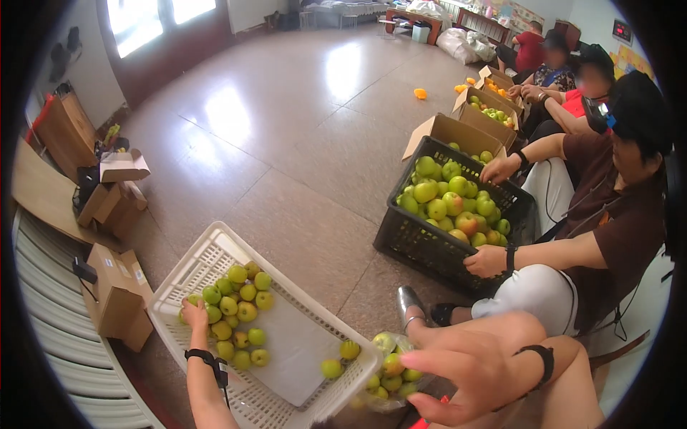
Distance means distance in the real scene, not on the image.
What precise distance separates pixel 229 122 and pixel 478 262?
1500 millimetres

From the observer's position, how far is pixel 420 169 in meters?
0.674

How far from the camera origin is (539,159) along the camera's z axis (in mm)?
482

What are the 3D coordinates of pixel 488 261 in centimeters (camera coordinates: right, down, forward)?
(34.8, 13.3, 44.0)

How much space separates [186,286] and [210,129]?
111.9 centimetres

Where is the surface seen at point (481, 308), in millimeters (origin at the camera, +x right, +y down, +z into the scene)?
(370, 277, 469)

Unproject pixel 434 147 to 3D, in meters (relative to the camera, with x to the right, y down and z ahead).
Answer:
(0.306, -0.205, 0.697)

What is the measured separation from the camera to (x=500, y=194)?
0.662 m

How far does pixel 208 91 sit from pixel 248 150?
1.256m

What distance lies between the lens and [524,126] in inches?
40.26

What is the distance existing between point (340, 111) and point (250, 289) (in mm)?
1061

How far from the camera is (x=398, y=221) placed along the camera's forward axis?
58.4 centimetres

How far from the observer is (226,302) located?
54.1 centimetres

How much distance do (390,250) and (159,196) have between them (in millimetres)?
1175

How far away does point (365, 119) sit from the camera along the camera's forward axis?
1.166 metres

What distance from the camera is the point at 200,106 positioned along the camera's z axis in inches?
55.32

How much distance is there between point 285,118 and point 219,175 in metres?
0.524

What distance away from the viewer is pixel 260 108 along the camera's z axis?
1.303 meters
